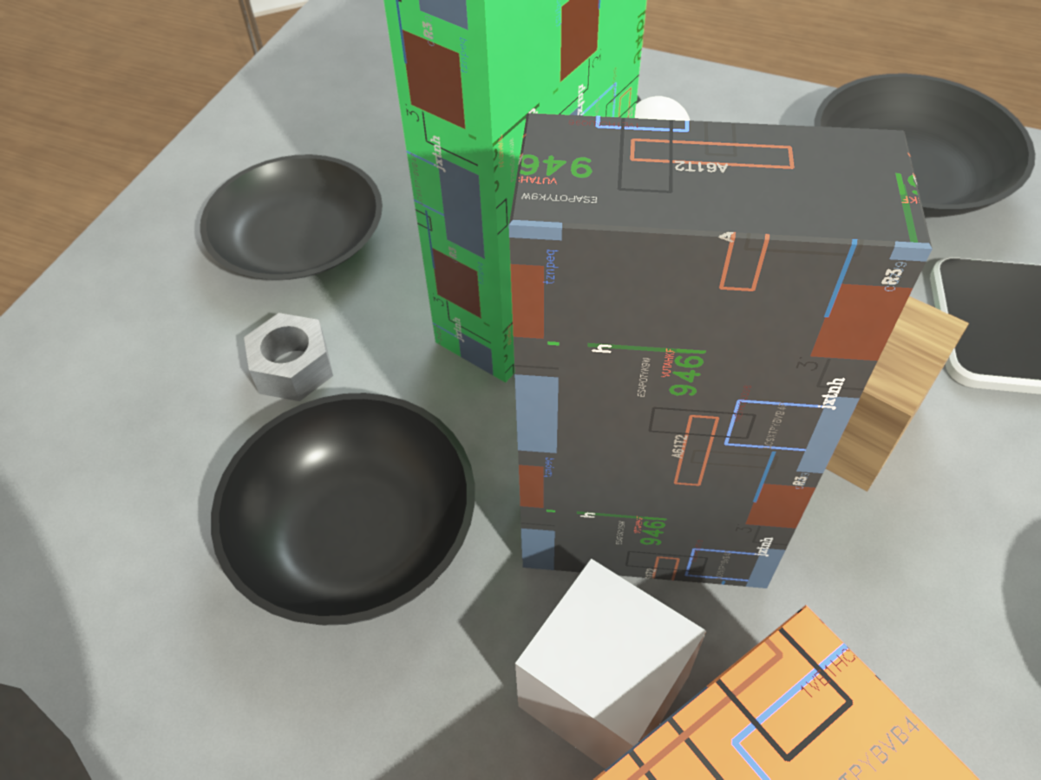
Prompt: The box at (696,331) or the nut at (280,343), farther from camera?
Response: The nut

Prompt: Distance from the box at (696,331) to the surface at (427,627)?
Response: 16.3 cm

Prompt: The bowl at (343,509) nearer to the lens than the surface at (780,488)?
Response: Nope

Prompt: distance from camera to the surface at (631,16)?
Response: 32.0 cm

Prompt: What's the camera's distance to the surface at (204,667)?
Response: 31.4 cm

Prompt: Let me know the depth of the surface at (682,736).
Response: 23.8 cm

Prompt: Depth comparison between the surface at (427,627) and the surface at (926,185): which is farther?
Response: The surface at (926,185)

